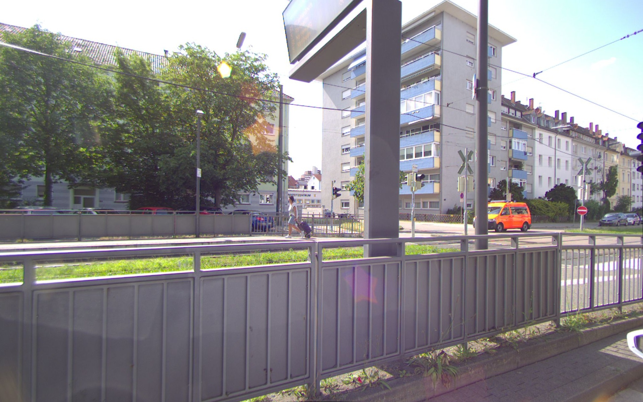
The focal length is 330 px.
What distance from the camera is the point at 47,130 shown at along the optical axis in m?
19.1

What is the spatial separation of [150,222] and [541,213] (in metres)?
43.3

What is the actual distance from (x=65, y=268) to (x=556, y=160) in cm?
6687

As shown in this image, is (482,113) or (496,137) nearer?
(482,113)

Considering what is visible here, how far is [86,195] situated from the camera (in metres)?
32.0

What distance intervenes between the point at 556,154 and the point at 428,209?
111 feet

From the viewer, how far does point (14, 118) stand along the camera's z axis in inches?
703

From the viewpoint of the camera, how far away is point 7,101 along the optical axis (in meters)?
18.9

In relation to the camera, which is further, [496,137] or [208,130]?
[496,137]

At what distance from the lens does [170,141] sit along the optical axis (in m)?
21.3

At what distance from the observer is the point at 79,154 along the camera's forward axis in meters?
22.4

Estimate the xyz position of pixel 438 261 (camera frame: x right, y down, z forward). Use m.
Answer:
(3.00, 1.45, 8.62)

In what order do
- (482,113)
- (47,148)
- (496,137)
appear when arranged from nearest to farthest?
(482,113) < (47,148) < (496,137)

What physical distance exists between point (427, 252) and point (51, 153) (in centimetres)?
2092

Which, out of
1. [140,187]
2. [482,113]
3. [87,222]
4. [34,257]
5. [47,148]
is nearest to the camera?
[482,113]

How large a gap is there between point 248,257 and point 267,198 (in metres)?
36.6

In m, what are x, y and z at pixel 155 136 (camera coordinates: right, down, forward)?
(-10.52, -4.00, 20.56)

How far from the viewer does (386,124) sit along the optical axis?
261cm

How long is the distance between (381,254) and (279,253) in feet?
9.97

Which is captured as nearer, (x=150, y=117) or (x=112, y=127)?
(x=112, y=127)

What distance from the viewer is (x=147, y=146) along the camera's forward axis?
2016cm

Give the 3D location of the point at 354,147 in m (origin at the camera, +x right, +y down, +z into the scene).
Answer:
(4.34, -7.59, 46.52)

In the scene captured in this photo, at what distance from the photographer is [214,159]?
79.3 feet
